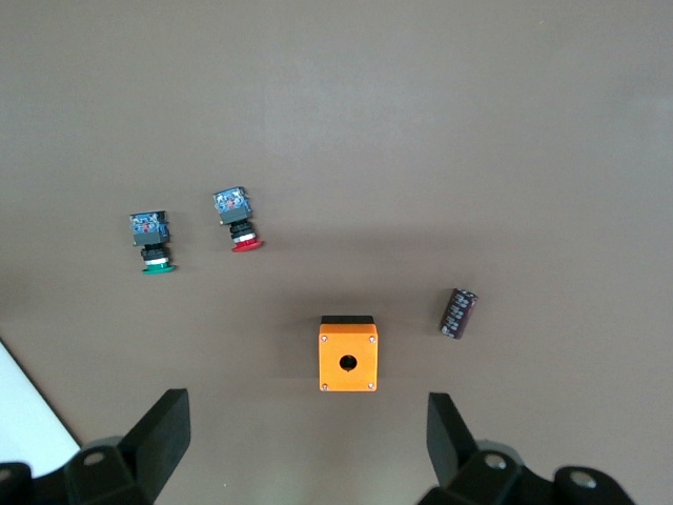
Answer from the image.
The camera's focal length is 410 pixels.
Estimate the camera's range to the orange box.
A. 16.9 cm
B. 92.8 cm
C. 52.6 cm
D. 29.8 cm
C
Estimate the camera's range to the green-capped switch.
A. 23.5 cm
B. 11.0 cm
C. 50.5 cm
C
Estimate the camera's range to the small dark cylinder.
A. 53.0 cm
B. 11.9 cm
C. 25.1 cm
A
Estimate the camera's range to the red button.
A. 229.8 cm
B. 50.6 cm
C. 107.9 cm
B
